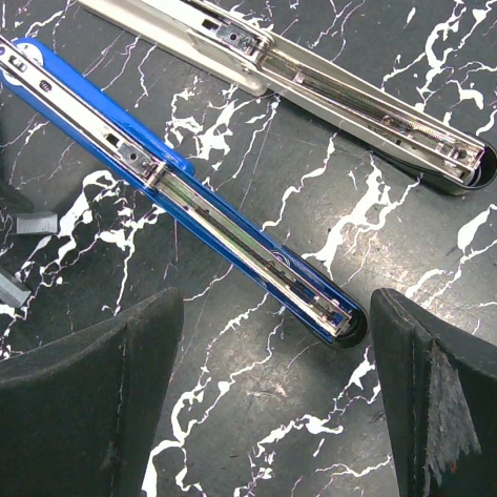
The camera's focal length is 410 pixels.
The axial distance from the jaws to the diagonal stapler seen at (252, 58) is 0.144 m.
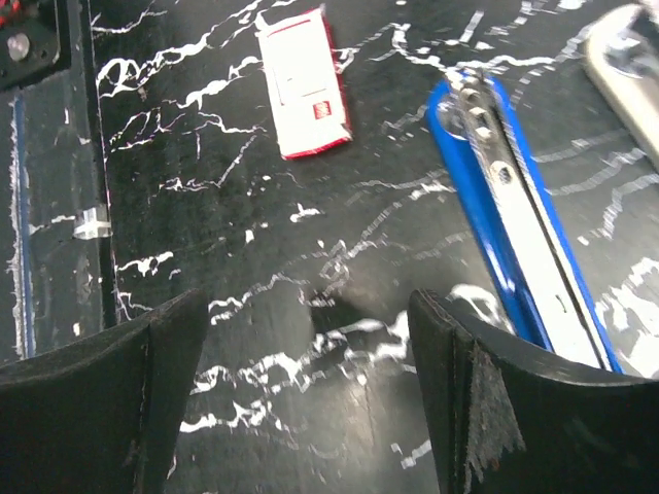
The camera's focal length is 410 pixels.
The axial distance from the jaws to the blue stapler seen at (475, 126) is 0.066 m.
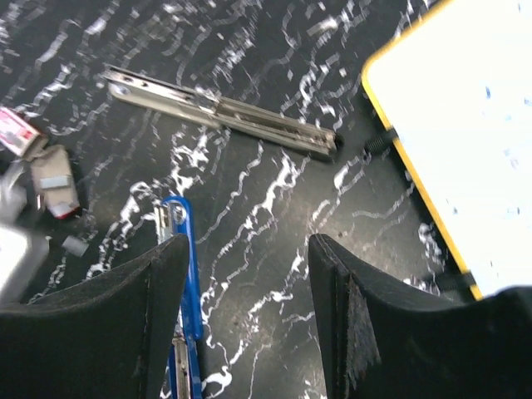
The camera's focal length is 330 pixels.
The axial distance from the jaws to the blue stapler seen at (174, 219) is 0.126 m.
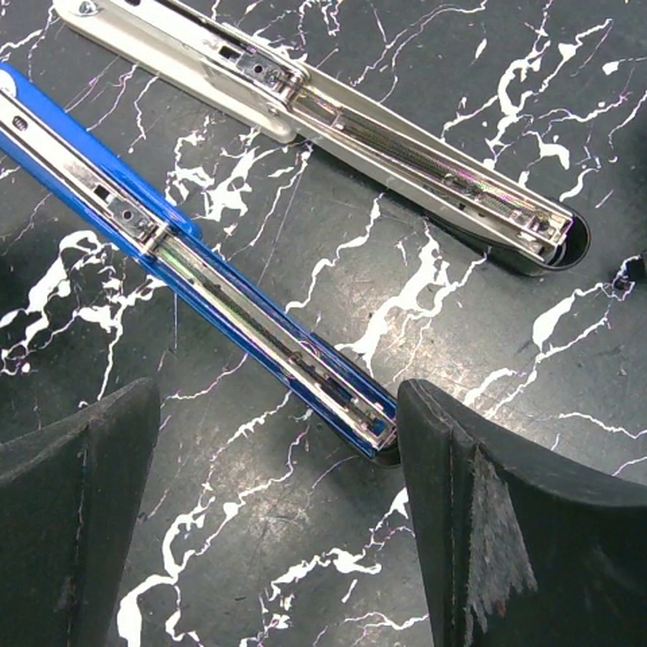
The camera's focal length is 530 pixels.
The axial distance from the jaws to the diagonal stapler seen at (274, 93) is 0.144 m.
